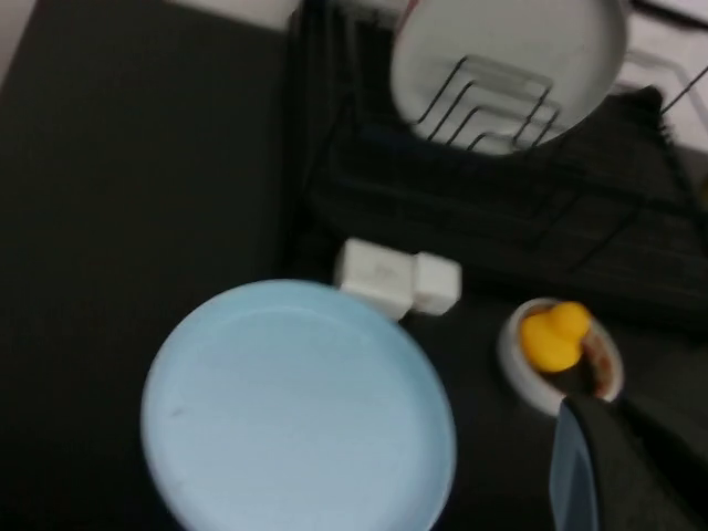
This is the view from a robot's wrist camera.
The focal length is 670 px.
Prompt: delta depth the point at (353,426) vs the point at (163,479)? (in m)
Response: approx. 0.066 m

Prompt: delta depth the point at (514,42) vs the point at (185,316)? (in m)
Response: approx. 0.126 m

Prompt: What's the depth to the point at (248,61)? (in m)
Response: approx. 0.634 m

